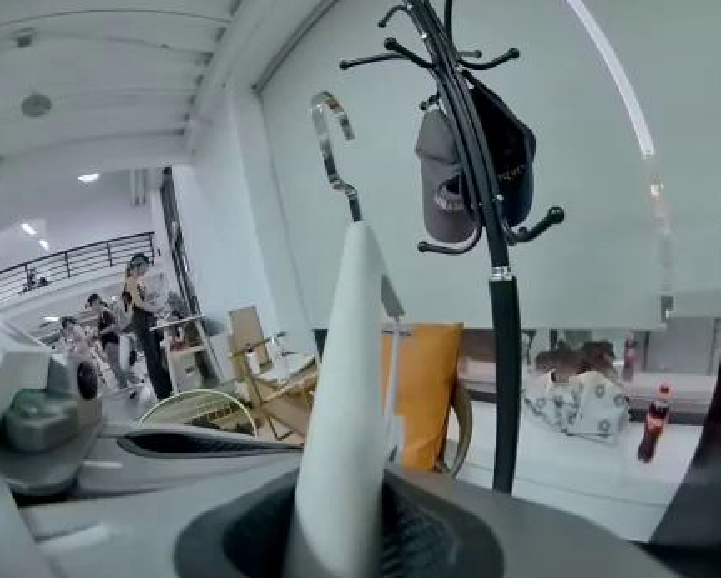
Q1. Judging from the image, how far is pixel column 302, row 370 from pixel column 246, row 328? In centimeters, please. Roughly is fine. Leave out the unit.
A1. 115

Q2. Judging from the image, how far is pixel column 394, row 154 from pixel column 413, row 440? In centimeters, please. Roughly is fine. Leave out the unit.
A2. 109

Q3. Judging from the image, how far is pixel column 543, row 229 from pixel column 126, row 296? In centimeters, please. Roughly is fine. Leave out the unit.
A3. 321

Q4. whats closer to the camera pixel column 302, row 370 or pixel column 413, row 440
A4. pixel column 413, row 440

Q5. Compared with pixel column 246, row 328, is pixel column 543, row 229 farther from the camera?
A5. No.

